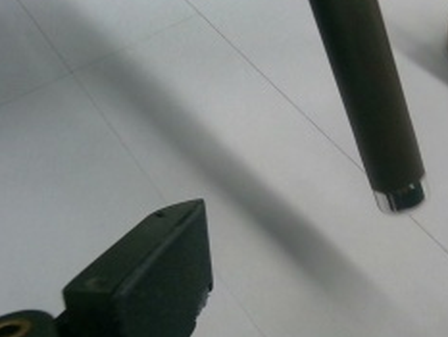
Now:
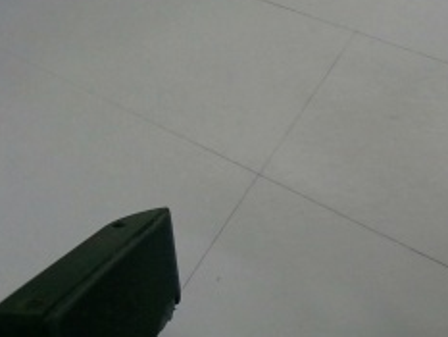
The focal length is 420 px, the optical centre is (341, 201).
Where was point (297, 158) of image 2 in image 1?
out of view
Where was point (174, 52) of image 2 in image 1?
[347, 293]
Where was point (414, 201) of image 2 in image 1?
out of view
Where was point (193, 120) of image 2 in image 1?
out of view
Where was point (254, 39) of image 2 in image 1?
[442, 317]
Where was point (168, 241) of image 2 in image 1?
on the gripper
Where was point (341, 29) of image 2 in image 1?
out of view
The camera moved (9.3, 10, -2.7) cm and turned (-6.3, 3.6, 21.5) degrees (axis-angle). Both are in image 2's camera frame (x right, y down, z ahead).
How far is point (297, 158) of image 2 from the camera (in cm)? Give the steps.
In image 1: out of view, so can't triangulate
Depth by eye ≈ 19.2 cm
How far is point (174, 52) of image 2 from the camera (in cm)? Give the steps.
In image 1: (347, 293)
Lens distortion: small
Corrected for the turn = (347, 293) rotated by (6.3, -3.6, -21.5) degrees = (346, 243)
Shift in y = 243 − 52 = 191 px
Pixels from centre = 243 − 201 = 42 px
Depth = (focal length × move down − pixels from centre × move ahead) ÷ shift = (420 × 10 − 42 × (-2.7)) ÷ 191 = (4200 − (-113.4)) ÷ 191 = 4313.4 ÷ 191 = 22.6 cm
